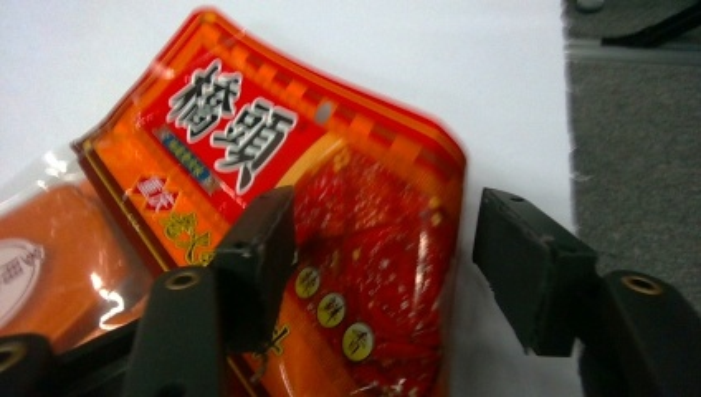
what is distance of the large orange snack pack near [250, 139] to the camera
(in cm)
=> 13.3 centimeters or so.
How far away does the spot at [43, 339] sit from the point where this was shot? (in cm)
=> Somewhere near 5.6 centimeters.
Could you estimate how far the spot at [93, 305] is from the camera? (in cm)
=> Roughly 11.2 centimeters.
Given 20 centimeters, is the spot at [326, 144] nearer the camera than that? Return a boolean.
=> true
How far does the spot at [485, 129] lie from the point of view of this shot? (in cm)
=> The spot at [485, 129] sits about 13.7 centimeters away.
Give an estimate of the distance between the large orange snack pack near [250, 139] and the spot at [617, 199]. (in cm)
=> They're about 95.0 centimeters apart.
